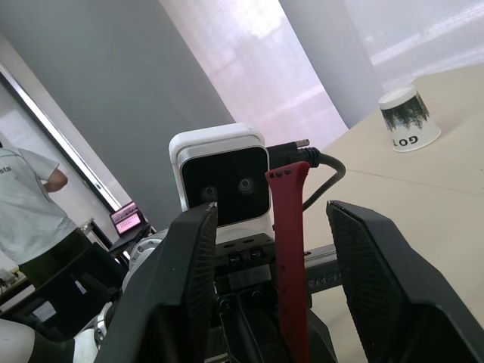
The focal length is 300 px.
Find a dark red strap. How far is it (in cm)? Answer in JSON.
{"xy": [286, 179], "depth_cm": 8.7}
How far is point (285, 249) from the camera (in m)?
0.088
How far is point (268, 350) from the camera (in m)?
0.090
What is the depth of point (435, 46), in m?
0.797
